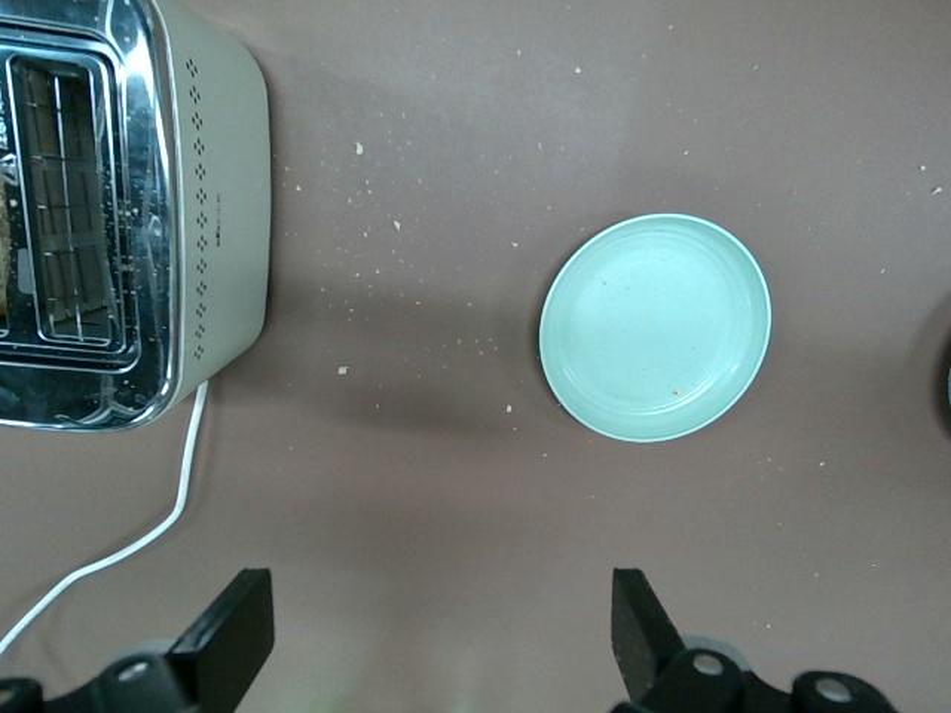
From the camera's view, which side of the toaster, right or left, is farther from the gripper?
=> left
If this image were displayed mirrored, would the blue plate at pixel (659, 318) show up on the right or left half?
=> left
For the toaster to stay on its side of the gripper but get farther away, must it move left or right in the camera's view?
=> left
